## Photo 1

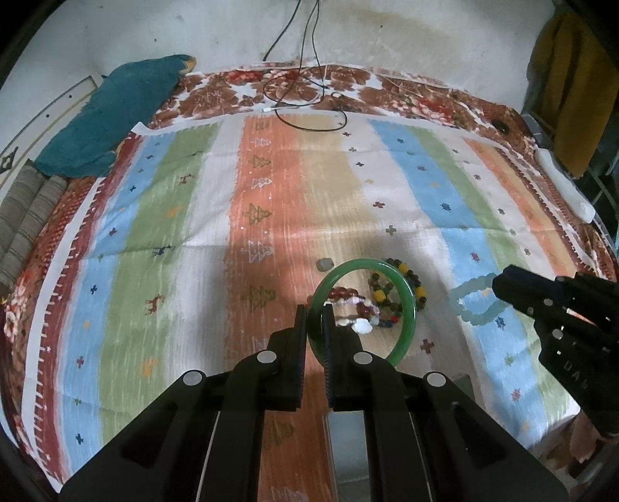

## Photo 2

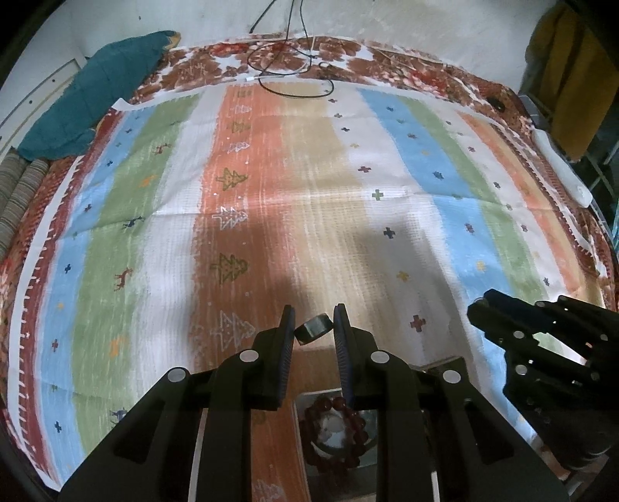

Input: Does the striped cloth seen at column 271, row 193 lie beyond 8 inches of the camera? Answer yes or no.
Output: yes
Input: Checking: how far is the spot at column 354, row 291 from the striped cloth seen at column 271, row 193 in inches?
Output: 6.2 inches
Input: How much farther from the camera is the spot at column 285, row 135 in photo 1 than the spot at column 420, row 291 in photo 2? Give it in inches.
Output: 8.5 inches
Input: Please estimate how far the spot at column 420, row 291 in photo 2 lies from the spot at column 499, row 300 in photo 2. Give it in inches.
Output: 4.7 inches
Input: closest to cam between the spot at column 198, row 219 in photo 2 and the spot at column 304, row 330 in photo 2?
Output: the spot at column 304, row 330 in photo 2
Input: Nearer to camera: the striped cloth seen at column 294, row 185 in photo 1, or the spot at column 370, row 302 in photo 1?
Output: the spot at column 370, row 302 in photo 1
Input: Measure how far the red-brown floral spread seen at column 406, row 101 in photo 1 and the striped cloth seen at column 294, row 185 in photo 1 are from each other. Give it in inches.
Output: 24.3 inches
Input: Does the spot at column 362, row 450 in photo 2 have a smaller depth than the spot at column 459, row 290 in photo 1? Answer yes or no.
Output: yes
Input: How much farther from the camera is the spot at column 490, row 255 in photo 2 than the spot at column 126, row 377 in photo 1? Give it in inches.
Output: 4.0 inches
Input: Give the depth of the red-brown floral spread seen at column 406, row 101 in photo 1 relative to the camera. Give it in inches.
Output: 25.8 inches
